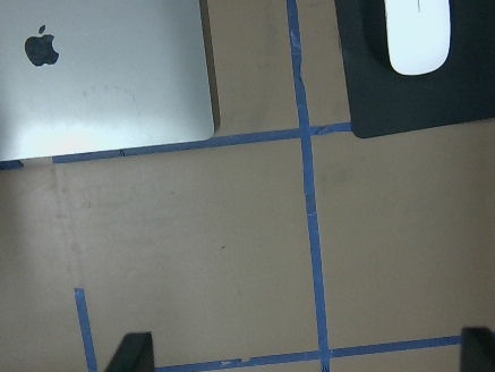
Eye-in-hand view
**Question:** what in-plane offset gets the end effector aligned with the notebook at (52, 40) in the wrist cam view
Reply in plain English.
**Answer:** Depth aside, aligning with the notebook at (52, 40) needs a move of 8.4 in to the left and 5.0 in up.

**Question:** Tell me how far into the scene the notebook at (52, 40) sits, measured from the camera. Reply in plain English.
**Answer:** The photo places the notebook at (52, 40) at a depth of 19.5 in.

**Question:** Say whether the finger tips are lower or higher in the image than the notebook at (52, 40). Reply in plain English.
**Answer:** The finger tips are lower in the image.

